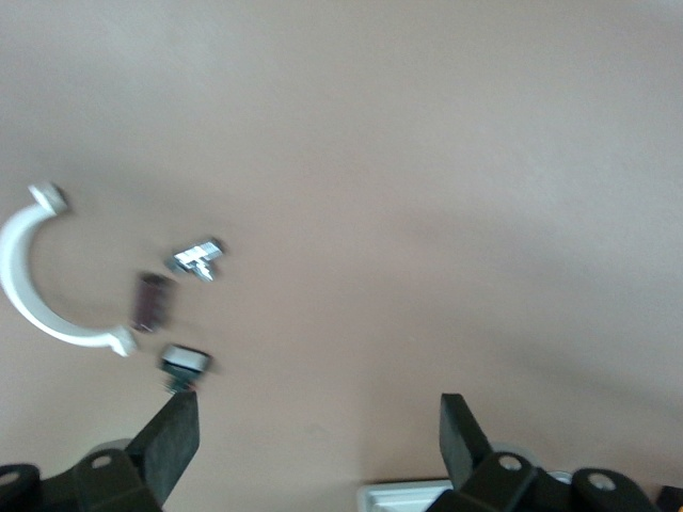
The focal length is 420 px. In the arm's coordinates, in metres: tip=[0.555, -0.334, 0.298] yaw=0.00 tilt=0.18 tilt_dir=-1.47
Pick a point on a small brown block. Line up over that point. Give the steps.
Small brown block: at (149, 301)
Spot straight below the gripper: (330, 245)
Gap right in the image ≈ -0.198 m
Gap up in the image ≈ -0.054 m
Image right, in the arm's axes = (cos(yaw), sin(yaw)) = (cos(0.00), sin(0.00)) = (1.000, 0.000)
Image up, in the arm's axes = (-sin(yaw), cos(yaw)) = (0.000, 1.000)
Move = gap right × image right + gap up × image up = -0.198 × (1.000, 0.000) + (-0.054) × (0.000, 1.000) = (-0.198, -0.054) m
Target = tip + move = (0.555, -0.334) + (-0.198, -0.054) = (0.357, -0.388) m
Length of the move = √((-0.198)² + (-0.054)²) = 0.205 m
Already lined up (within 0.02 m)? 0.205 ≥ 0.02, so no
